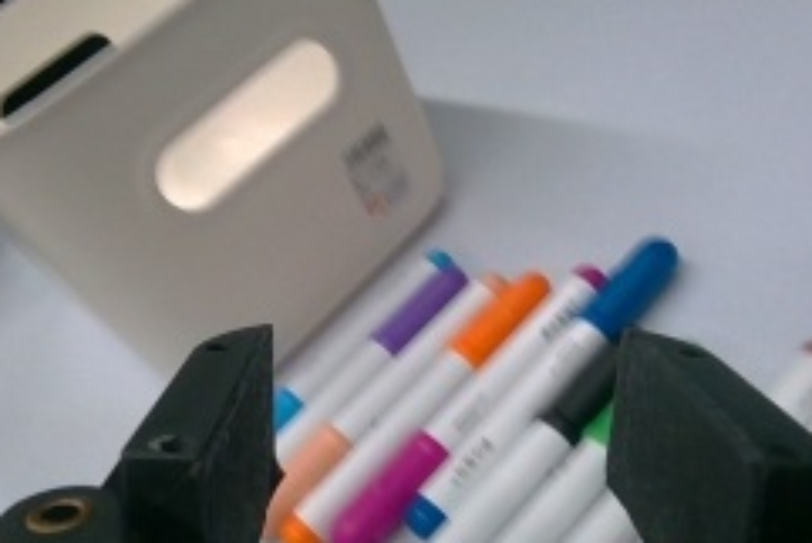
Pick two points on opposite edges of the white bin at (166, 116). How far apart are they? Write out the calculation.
Actual span ≈ 15.9 cm
Opposite edges: (34, 255), (380, 15)
Apparent span = sqrt((380 - 34)^2 + (255 - 15)^2) = 421 px
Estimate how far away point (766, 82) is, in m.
0.32
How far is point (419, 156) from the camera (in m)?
0.32
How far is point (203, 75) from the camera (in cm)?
25.1
